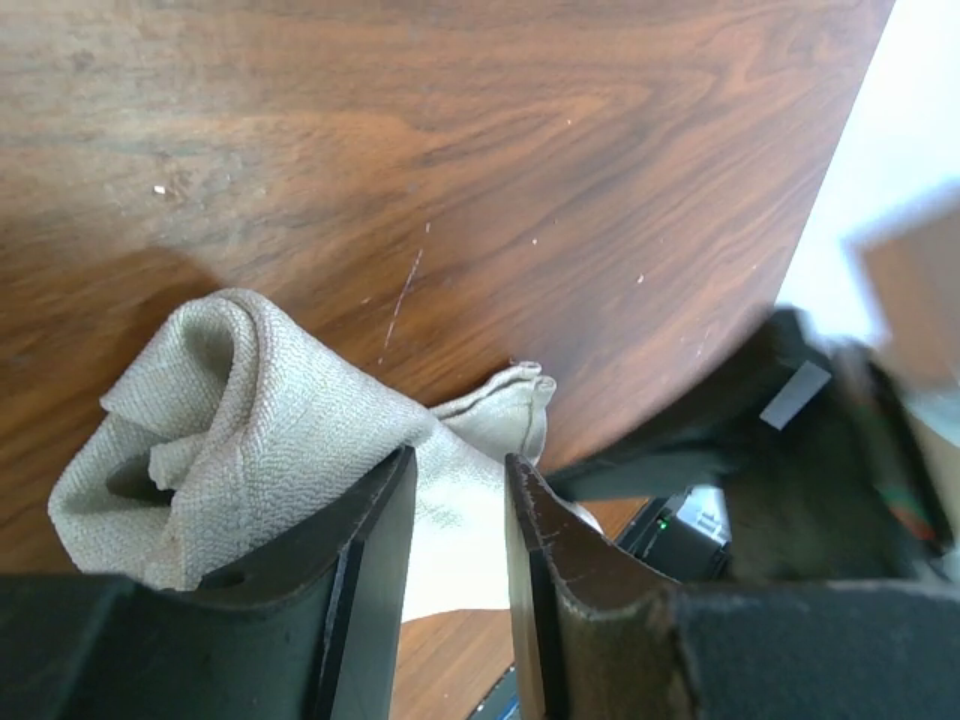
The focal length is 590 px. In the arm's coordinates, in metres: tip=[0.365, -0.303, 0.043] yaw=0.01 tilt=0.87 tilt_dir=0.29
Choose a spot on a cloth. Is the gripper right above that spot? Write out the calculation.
Cloth: pixel (245, 416)
Going straight down, the gripper lands at: (421, 437)
Gap right in the picture ≈ -0.044 m
Gap up in the picture ≈ 0.036 m
Picture right, in the arm's axes = (cos(yaw), sin(yaw)) = (cos(0.01), sin(0.01)) = (1.000, 0.010)
Picture up, in the arm's axes = (-sin(yaw), cos(yaw)) = (-0.010, 1.000)
Move = gap right · picture right + gap up · picture up = -0.044 · (1.000, 0.010) + 0.036 · (-0.010, 1.000) = (-0.044, 0.036) m
Target = tip + move = (0.365, -0.303) + (-0.044, 0.036) = (0.321, -0.267) m
Distance to move = √((-0.044)² + 0.036²) = 0.057 m
Lined up (within 0.02 m)? 0.057 ≥ 0.02, so no
